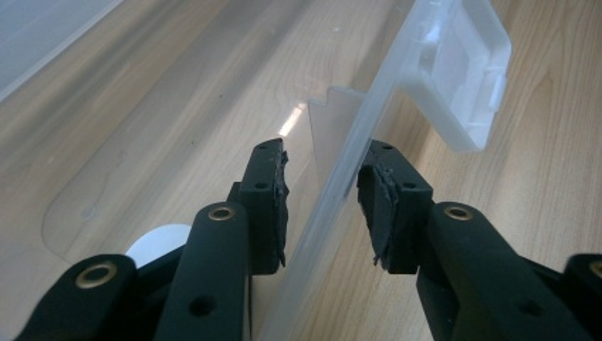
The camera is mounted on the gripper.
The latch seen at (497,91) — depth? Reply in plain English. 136 mm, roughly.
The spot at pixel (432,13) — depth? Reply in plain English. 103 mm, roughly.
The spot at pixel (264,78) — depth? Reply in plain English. 225 mm, roughly.
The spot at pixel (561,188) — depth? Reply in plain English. 167 mm, roughly.
